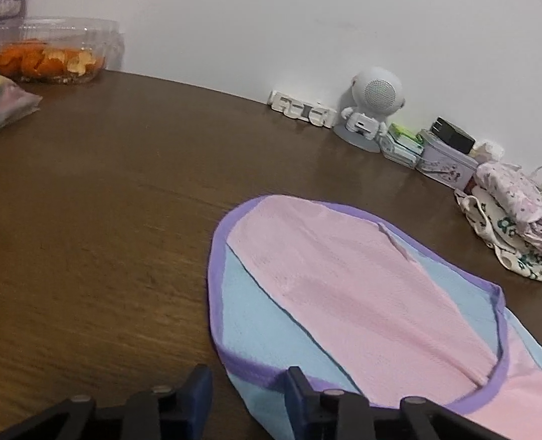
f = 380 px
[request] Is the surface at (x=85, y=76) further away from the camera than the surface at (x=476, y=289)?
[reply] yes
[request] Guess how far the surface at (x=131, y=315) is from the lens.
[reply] The distance between the lens and the surface at (x=131, y=315) is 0.181 m.
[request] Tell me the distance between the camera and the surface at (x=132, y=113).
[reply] In camera coordinates, the surface at (x=132, y=113) has a depth of 0.411 m.
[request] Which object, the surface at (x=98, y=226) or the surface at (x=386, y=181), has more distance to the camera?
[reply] In this photo, of the surface at (x=98, y=226) and the surface at (x=386, y=181), the more distant one is the surface at (x=386, y=181).
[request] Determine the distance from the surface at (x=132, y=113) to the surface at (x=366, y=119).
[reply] The vector from the surface at (x=132, y=113) to the surface at (x=366, y=119) has a length of 0.352 m.
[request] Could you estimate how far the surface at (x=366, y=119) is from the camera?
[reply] The photo places the surface at (x=366, y=119) at a depth of 0.569 m.
